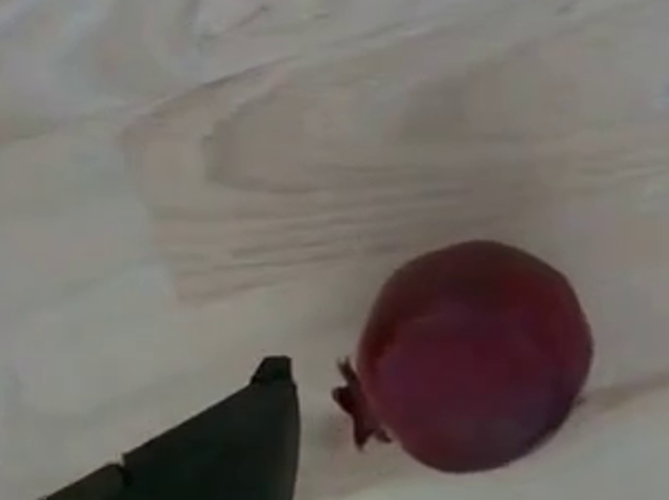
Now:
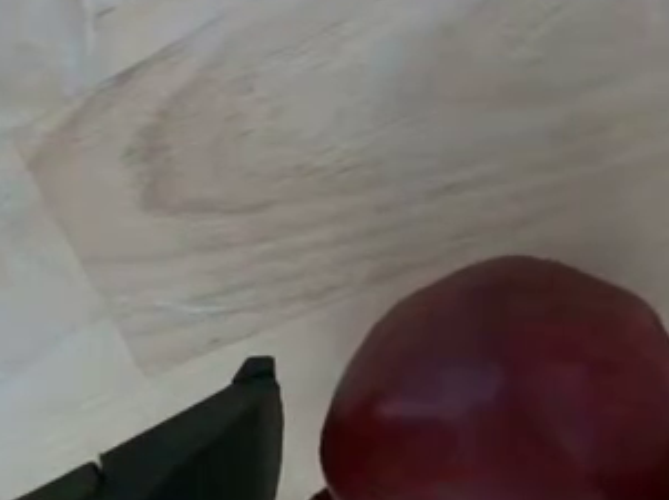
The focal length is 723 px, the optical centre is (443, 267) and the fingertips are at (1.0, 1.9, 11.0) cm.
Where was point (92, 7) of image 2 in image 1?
[199, 33]
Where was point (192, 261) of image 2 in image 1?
[238, 223]
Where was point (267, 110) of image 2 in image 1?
[314, 123]
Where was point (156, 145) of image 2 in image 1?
[227, 136]
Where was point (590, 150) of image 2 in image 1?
[529, 179]
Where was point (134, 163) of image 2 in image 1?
[207, 147]
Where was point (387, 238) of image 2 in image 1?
[387, 223]
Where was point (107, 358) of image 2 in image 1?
[156, 291]
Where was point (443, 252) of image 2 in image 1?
[424, 236]
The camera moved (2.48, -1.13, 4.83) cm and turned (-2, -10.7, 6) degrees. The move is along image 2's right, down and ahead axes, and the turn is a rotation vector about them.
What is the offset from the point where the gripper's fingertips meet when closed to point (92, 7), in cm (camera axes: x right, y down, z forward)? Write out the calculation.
Same point in image 1: (199, 33)
Lens distortion: small
Corrected for the turn = (199, 33) rotated by (2, 10.7, -6) degrees = (317, 35)
Parallax in x = 317 − 92 = 225 px
Pixels from centre = 317 − 443 = -126 px
Depth = (focal length × move right − pixels from centre × move ahead) ÷ parallax = (723 × 2.48 − (-126) × 4.83) ÷ 225 = (1793.04 − (-608.58)) ÷ 225 = 2401.62 ÷ 225 = 10.7 cm
Right of the camera = (x − centre x) × depth ÷ focal length = (92 − 443) × 10.7 ÷ 723 = -5.2 cm
Down from the camera = (y − centre y) × depth ÷ focal length = (7 − 267) × 10.7 ÷ 723 = -3.8 cm
Offset = (right, down, depth) − fingertips = (-5.2, -3.8, 10.7) − (1.0, 1.9, 11.0) = (-6.2, -5.7, -0.3) cm
Between the fingers? no
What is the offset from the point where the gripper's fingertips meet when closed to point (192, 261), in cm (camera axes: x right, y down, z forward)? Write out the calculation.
Same point in image 1: (238, 223)
Lens distortion: small
Corrected for the turn = (238, 223) rotated by (2, 10.7, -6) degrees = (373, 214)
Parallax in x = 373 − 192 = 181 px
Pixels from centre = 373 − 443 = -70 px
Depth = (focal length × move right − pixels from centre × move ahead) ÷ parallax = (723 × 2.48 − (-70) × 4.83) ÷ 181 = (1793.04 − (-338.1)) ÷ 181 = 2131.14 ÷ 181 = 11.8 cm
Right of the camera = (x − centre x) × depth ÷ focal length = (192 − 443) × 11.8 ÷ 723 = -4.1 cm
Down from the camera = (y − centre y) × depth ÷ focal length = (261 − 267) × 11.8 ÷ 723 = -0.1 cm
Offset = (right, down, depth) − fingertips = (-4.1, -0.1, 11.8) − (1.0, 1.9, 11.0) = (-5.1, -2.0, 0.8) cm
Between the fingers? no
